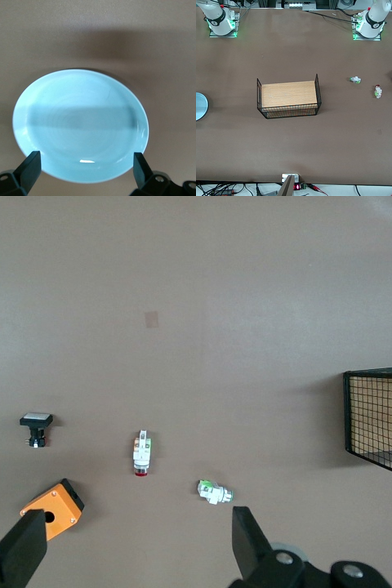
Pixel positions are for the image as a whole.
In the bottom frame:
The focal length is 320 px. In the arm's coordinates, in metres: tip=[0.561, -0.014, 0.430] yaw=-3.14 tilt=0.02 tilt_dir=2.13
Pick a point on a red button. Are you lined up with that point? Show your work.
Red button: pixel (142, 454)
Going straight down, the gripper lands at: (153, 404)
Offset right in the picture: about -0.021 m
Offset up in the picture: about -0.087 m
Picture right, in the arm's axes = (cos(yaw), sin(yaw)) = (cos(-3.14), sin(-3.14)) = (-1.000, -0.002)
Picture up, in the arm's axes = (-sin(yaw), cos(yaw)) = (0.002, -1.000)
Move = offset right * picture right + offset up * picture up = -0.021 * (-1.000, -0.002) + (-0.087) * (0.002, -1.000) = (0.021, 0.087) m
Goal = tip + move = (0.561, -0.014) + (0.021, 0.087) = (0.582, 0.073) m
Distance to move = sqrt(0.021^2 + 0.087^2) = 0.089 m
Lined up (within 0.02 m)? 0.089 >= 0.02, so no
